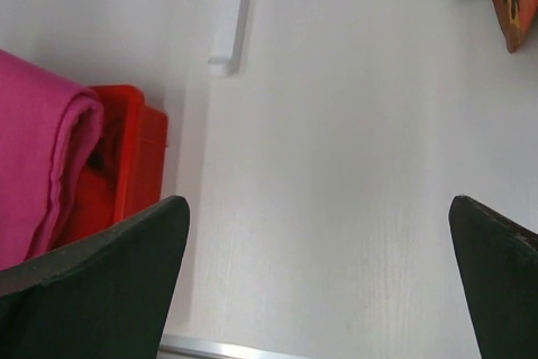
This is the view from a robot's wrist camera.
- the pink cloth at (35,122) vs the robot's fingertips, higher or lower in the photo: higher
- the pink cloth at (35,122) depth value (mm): 445
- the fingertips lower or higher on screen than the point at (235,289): higher
